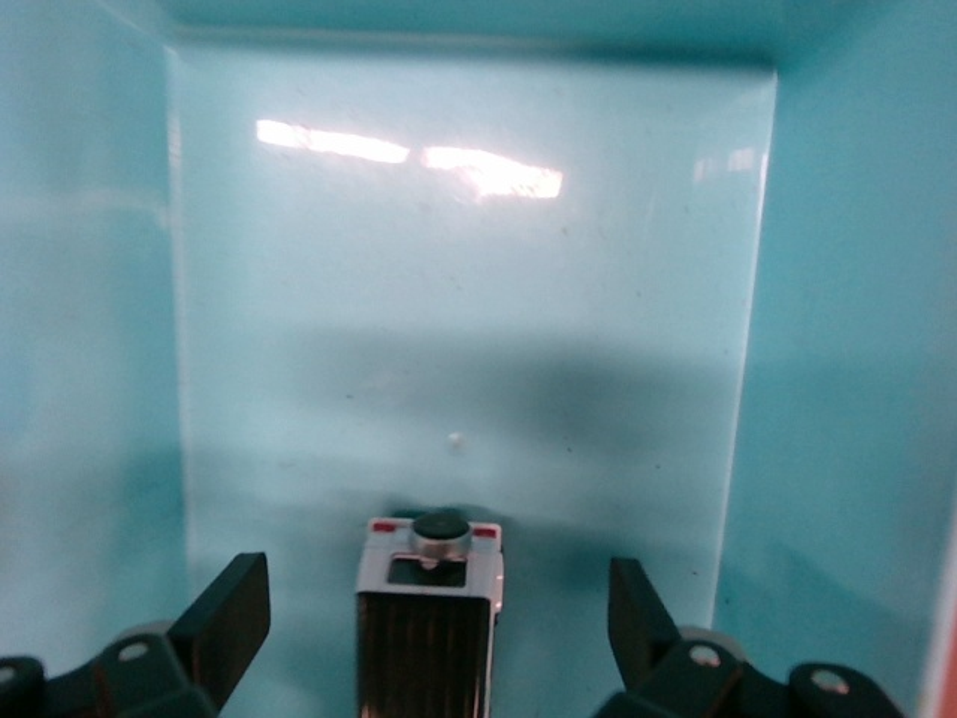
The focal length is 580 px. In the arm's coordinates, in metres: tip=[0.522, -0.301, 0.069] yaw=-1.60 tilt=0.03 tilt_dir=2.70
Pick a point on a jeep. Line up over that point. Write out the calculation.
Jeep: at (431, 617)
Going straight down, the gripper lands at: (455, 490)
Error right in the image ≈ -0.005 m
Error up in the image ≈ -0.024 m
Image right, in the arm's axes = (cos(yaw), sin(yaw)) = (cos(-1.60), sin(-1.60)) = (-0.029, -1.000)
Image up, in the arm's axes = (-sin(yaw), cos(yaw)) = (1.000, -0.029)
Move = error right × image right + error up × image up = -0.005 × (-0.029, -1.000) + (-0.024) × (1.000, -0.029) = (-0.024, 0.006) m
Goal = tip + move = (0.522, -0.301) + (-0.024, 0.006) = (0.498, -0.295) m
Distance to move = √((-0.024)² + 0.006²) = 0.025 m
Lined up before the move (within 0.02 m)? 0.025 ≥ 0.02, so no
